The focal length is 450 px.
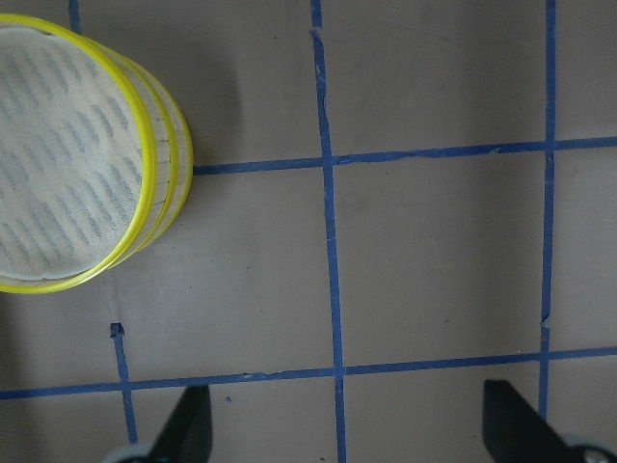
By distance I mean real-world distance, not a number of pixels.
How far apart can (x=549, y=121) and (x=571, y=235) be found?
4.99 inches

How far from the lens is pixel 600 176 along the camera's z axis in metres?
0.48

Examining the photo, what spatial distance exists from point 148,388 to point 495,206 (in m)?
0.44

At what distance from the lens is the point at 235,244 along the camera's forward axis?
485mm

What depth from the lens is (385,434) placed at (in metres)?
0.52

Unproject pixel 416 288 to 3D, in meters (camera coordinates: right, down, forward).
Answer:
(0.118, 0.063, 0.496)

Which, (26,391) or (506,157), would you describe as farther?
(26,391)

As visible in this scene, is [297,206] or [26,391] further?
[26,391]

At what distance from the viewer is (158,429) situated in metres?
0.52

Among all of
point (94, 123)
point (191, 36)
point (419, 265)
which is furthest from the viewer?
point (419, 265)

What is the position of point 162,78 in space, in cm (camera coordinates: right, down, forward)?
(-15.0, -15.5, 45.5)

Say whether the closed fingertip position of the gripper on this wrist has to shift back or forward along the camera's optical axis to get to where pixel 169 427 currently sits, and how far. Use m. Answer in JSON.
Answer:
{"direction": "back", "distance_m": 0.042}

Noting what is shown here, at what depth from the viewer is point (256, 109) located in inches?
18.18

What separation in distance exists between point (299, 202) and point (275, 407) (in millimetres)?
240

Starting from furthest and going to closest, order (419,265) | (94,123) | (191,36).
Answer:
(419,265) → (191,36) → (94,123)

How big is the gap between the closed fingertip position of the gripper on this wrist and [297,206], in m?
0.33

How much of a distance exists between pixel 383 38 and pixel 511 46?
13.1cm

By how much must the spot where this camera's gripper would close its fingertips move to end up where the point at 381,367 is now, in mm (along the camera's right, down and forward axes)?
(69, 97, 350)

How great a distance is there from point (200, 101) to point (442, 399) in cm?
42.5

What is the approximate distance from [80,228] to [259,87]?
218 millimetres

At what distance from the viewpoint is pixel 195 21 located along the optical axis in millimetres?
447

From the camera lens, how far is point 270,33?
1.475ft

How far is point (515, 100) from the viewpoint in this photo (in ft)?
1.52

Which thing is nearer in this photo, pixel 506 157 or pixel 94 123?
pixel 94 123

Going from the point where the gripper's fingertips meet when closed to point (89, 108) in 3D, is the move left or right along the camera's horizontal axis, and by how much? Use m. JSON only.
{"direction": "left", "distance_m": 0.196}

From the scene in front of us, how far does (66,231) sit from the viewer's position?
389mm

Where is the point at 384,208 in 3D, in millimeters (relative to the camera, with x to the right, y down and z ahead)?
(79, -24, 481)
